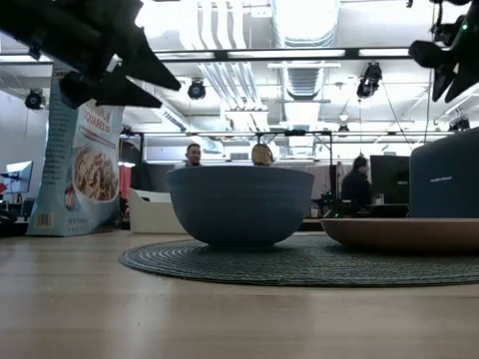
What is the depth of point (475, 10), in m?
0.508
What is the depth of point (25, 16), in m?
0.318
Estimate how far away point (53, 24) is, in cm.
32.8
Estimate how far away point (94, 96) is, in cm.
41.3
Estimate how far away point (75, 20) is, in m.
0.341
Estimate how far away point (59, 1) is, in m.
0.338
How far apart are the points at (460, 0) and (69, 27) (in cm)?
56.3
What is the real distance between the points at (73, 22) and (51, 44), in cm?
3.2
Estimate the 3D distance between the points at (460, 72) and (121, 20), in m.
0.563
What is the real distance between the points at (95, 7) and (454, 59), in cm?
53.1
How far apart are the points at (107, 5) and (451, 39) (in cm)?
52.8
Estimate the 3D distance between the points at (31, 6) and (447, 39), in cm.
59.2
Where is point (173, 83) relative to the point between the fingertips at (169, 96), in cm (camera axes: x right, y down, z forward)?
1.5, -0.8, -2.9
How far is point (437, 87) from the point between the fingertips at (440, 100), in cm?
3.8
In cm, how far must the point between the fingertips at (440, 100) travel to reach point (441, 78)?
5.4
